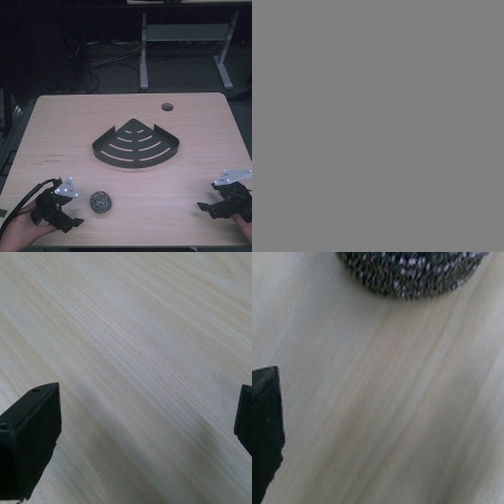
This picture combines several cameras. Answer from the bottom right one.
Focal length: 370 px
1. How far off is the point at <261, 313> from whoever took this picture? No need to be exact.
roughly 14 cm
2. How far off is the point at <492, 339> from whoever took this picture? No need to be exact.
roughly 14 cm
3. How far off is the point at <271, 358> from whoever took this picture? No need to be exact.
roughly 14 cm
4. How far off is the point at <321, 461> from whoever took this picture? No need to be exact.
roughly 14 cm
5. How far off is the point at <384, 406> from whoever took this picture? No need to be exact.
roughly 14 cm
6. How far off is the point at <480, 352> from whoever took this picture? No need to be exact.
roughly 14 cm
